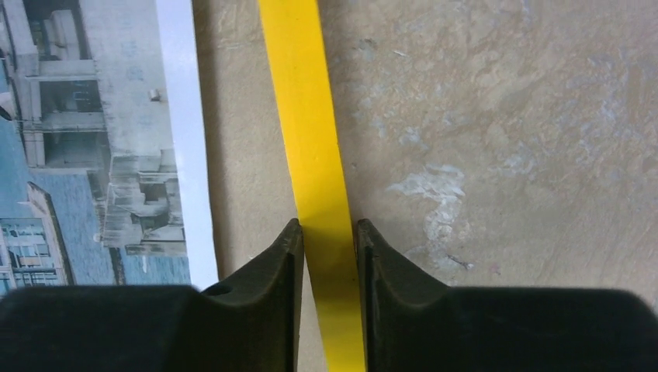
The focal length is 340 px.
[request] What's the camera depth reading for the surface at (499, 205)?
[reply] 14.9 centimeters
[request] Am I right that the surface at (581, 60) is closer to the camera than the surface at (521, 283), or not? Answer yes or no.
[reply] Yes
[request] Less than 9 centimeters between the lens and the surface at (472, 191)? Answer yes or no.
[reply] No
[request] What distance separates the surface at (516, 171) from the camera?
[reply] 14.5 centimeters
[request] Estimate depth: the surface at (393, 143).
[reply] 14.4 centimeters
